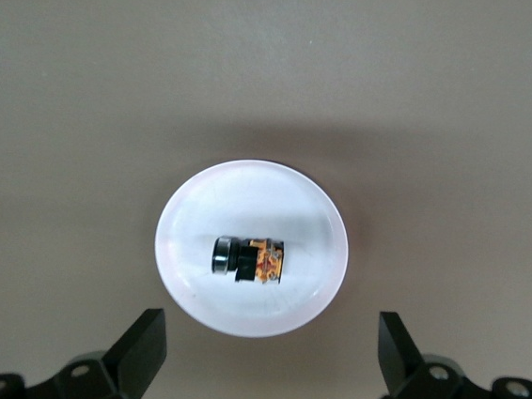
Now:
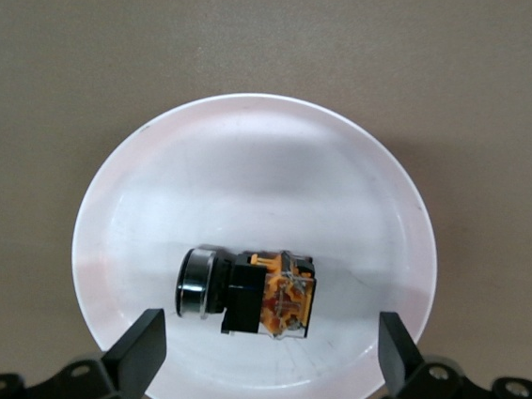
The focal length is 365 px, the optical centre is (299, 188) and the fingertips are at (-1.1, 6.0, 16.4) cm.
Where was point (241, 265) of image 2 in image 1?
[244, 246]
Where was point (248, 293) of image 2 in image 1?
[248, 261]
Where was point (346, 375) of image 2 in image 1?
[304, 307]
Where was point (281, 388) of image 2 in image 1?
[268, 315]
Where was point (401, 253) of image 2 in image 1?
[331, 239]
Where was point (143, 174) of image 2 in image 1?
[191, 198]
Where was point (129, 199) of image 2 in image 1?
[183, 212]
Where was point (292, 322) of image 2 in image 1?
[272, 275]
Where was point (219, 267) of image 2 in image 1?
[233, 247]
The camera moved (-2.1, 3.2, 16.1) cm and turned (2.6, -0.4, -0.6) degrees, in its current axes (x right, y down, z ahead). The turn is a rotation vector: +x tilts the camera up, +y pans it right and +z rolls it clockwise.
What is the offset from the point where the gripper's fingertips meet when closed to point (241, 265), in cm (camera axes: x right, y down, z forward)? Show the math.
In image 1: (244, 246)
Lens distortion: small
With the camera's turn undone = (244, 246) rotated by (-2.6, 0.4, 0.6) degrees = (245, 262)
Disparity in x = 245 - 241 = 4 px, too small to triangulate
Depth ≈ 17.8 cm
Right of the camera = (x - centre x) · depth / focal length = (241 - 299) · 17.8 / 365 = -2.8 cm
Down from the camera = (y - centre y) · depth / focal length = (265 - 188) · 17.8 / 365 = 3.8 cm
Offset = (right, down, depth) - fingertips = (-2.8, 3.8, 17.8) - (-1.1, 6.0, 16.4) = (-1.7, -2.2, 1.4) cm
Between the fingers? no
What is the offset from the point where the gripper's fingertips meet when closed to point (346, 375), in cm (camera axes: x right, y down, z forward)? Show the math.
In image 1: (304, 307)
Lens distortion: small
With the camera's turn undone = (304, 307) rotated by (-2.6, 0.4, 0.6) degrees = (305, 326)
Disparity in y = 326 - 375 = -49 px
Pixels from centre = 326 - 188 = 138 px
Depth = (focal length · move down - pixels from centre · move ahead) / disparity = (365 · 3.2 - 138 · 16.1) / (-49) = (1168 - 2221.8) / (-49) = -1053.8 / (-49) = 21.5 cm
Right of the camera = (x - centre x) · depth / focal length = (346 - 299) · 21.5 / 365 = 2.8 cm
Down from the camera = (y - centre y) · depth / focal length = (375 - 188) · 21.5 / 365 = 11.0 cm
Offset = (right, down, depth) - fingertips = (2.8, 11.0, 21.5) - (-1.1, 6.0, 16.4) = (3.9, 5.0, 5.1) cm
Between the fingers? no
